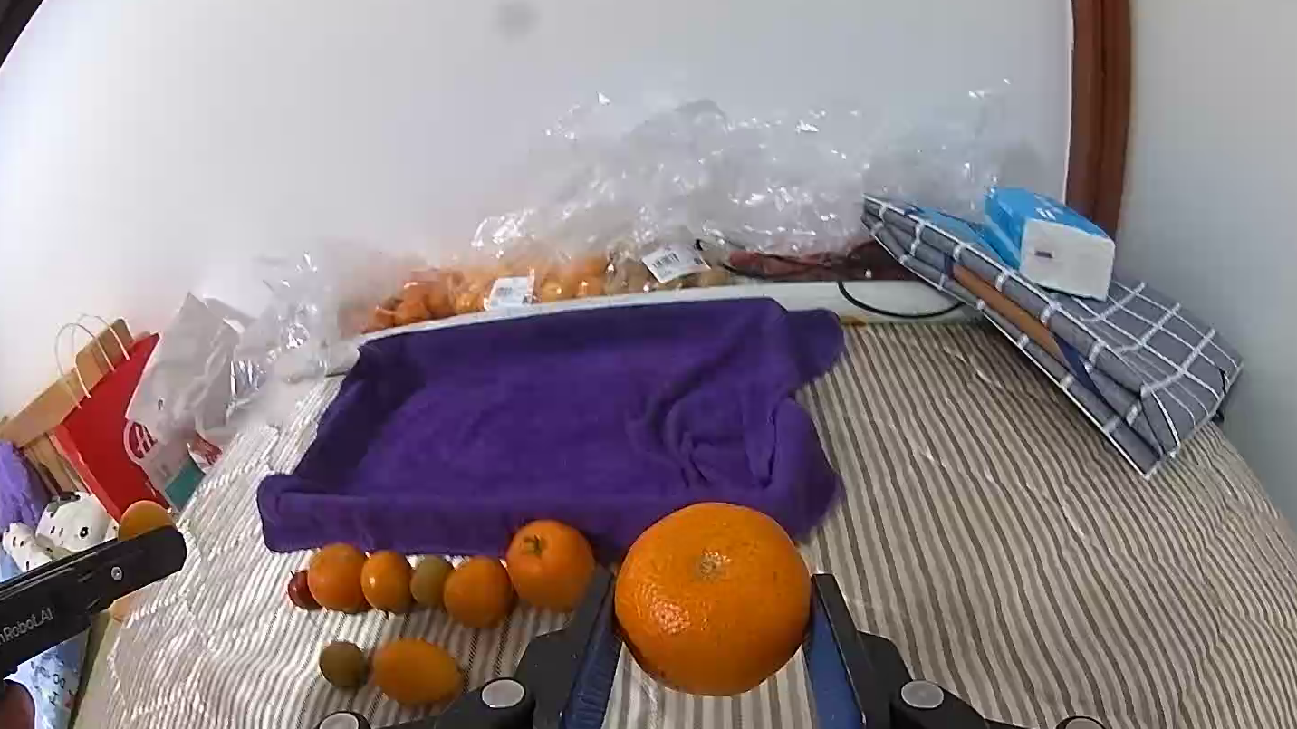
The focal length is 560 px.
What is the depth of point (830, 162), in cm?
45.7
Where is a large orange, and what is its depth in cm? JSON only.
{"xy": [713, 589], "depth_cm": 9.6}
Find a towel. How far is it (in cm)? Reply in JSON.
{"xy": [602, 421], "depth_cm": 35.6}
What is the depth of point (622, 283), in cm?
46.7
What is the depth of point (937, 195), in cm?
48.6
